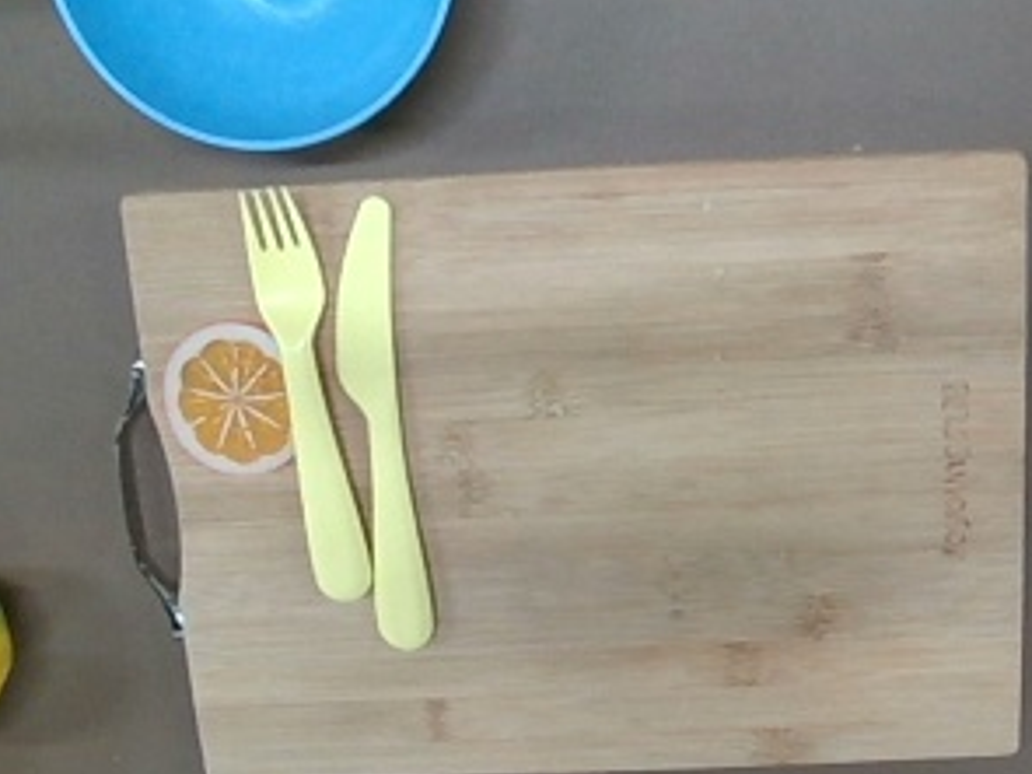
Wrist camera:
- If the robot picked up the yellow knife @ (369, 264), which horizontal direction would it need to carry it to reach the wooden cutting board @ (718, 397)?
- right
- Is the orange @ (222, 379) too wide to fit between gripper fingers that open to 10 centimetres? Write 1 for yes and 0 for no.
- 0
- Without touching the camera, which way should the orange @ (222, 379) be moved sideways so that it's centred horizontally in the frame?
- right
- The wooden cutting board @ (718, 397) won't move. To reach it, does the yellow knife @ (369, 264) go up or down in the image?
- down
